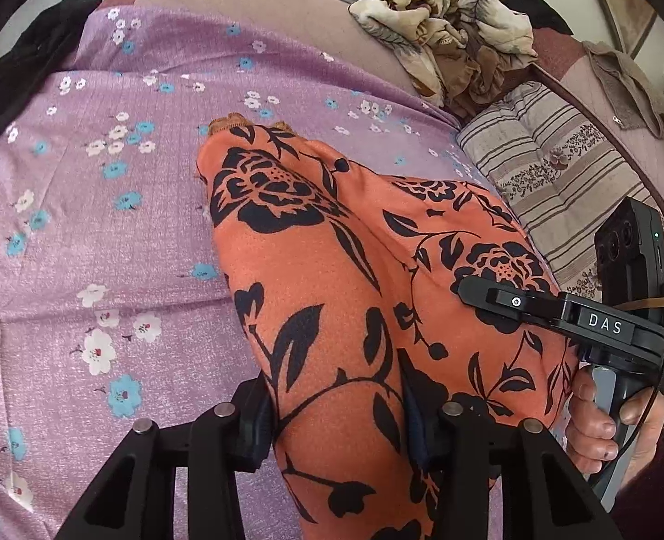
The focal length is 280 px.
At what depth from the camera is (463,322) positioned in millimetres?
166

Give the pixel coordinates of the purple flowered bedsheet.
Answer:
(84, 243)

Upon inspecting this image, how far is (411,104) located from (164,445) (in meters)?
0.630

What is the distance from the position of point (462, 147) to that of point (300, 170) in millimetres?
601

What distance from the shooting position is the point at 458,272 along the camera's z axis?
17.2 centimetres

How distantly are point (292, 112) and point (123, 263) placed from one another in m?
0.295

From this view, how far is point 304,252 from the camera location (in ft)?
0.355

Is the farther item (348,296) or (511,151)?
(511,151)

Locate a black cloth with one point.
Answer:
(11, 74)

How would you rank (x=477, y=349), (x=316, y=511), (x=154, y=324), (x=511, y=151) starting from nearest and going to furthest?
(x=316, y=511) → (x=154, y=324) → (x=477, y=349) → (x=511, y=151)

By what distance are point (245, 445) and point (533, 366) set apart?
0.601ft

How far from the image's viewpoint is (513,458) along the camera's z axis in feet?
0.182

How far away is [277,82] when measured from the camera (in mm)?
361

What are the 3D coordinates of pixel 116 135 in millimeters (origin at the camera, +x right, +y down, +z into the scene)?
(-221, -143, 201)

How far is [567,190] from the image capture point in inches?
16.69

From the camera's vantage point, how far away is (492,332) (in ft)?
0.539

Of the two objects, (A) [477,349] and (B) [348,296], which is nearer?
(B) [348,296]

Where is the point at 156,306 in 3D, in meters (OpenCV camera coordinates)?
(-0.105, 0.021, 0.143)

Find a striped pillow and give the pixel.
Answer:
[565, 170]

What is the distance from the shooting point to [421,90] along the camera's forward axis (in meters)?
0.506
